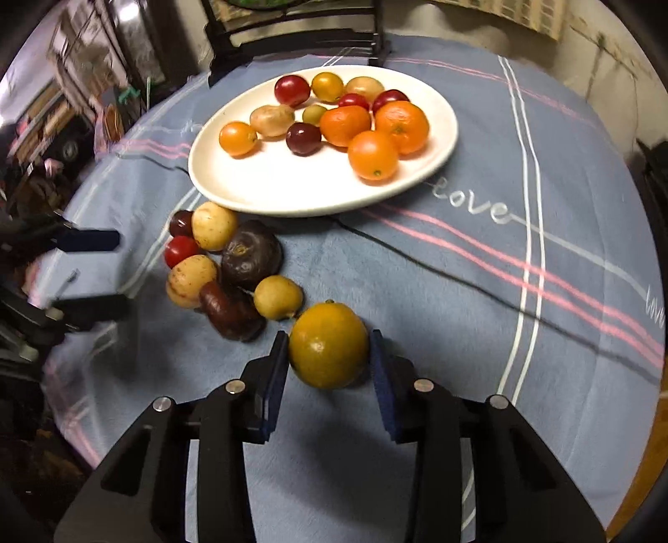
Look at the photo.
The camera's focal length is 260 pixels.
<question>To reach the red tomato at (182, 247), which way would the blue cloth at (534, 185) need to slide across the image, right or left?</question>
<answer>left</answer>
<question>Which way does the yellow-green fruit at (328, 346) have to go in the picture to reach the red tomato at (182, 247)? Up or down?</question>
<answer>up</answer>
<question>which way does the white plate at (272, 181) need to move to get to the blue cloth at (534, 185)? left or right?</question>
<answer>right</answer>
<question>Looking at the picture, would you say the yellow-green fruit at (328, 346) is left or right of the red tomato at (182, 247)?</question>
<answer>right</answer>
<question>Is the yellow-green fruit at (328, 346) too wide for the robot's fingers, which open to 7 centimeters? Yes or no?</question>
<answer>no</answer>
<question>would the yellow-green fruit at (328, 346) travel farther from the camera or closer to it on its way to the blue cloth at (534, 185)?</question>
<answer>farther</answer>
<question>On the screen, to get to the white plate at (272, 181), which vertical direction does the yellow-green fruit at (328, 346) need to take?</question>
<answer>up</answer>
